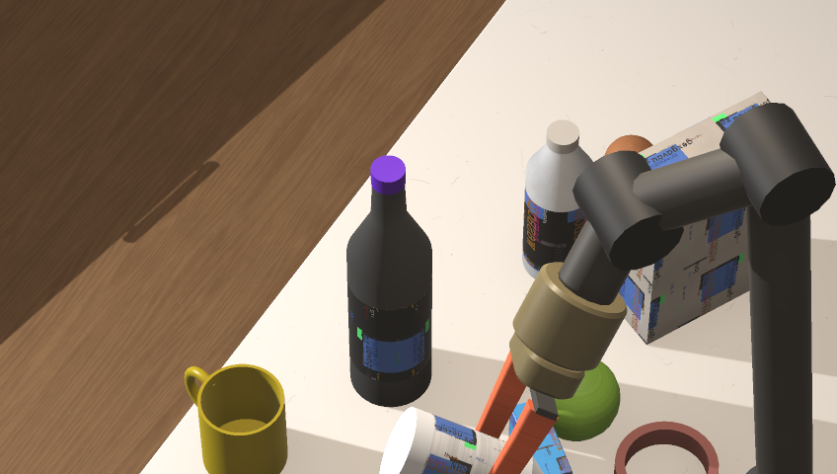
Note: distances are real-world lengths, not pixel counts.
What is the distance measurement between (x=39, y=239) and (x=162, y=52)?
35.6cm

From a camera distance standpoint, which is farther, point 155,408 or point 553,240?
point 155,408

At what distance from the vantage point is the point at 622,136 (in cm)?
306.8

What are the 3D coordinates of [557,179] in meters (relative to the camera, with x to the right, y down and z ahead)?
(0.127, -0.053, 2.904)

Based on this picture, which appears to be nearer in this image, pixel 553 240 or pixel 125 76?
pixel 553 240

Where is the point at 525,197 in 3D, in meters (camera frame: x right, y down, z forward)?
(0.100, -0.037, 2.950)

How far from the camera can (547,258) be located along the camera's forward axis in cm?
298.4

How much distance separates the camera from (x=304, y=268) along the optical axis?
9.934ft

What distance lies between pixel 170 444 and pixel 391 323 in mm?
245

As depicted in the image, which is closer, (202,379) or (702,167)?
(702,167)

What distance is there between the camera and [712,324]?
9.796ft

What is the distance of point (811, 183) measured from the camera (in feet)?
7.41

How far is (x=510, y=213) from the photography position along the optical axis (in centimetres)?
306.9

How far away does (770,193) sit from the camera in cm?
224.8

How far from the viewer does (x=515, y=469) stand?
2.39 m

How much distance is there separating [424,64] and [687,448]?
1.52 meters

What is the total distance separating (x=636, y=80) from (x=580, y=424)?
0.46 m
